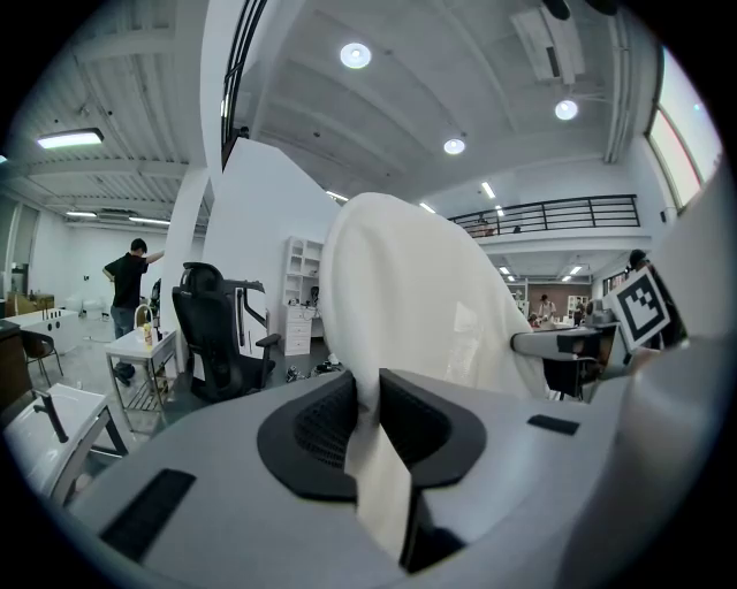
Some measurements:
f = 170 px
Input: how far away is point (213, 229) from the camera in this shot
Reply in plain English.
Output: That's 2.01 metres.
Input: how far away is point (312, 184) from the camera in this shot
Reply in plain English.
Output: That's 2.95 metres.
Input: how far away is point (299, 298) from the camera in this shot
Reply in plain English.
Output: That's 2.75 metres.
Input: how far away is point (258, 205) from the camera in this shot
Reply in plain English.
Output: That's 2.38 metres.
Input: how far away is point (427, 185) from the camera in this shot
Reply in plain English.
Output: That's 5.49 metres.
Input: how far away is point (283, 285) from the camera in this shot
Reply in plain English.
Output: That's 2.62 metres.
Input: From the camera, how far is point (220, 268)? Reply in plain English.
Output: Depth: 2.12 metres.
